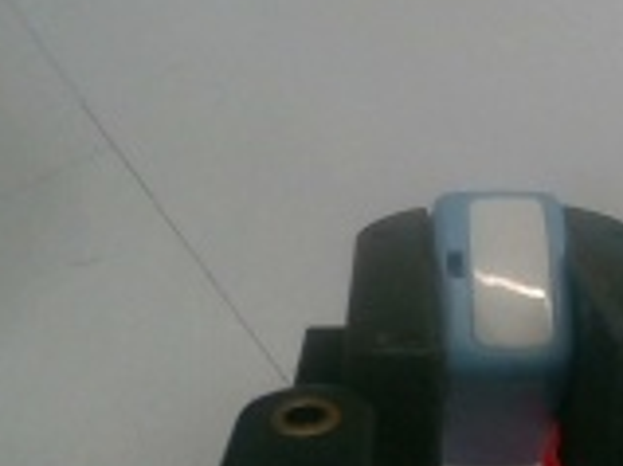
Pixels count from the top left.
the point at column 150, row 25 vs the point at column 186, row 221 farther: the point at column 150, row 25
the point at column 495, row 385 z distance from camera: 8.6 centimetres
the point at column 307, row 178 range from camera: 22.5 centimetres
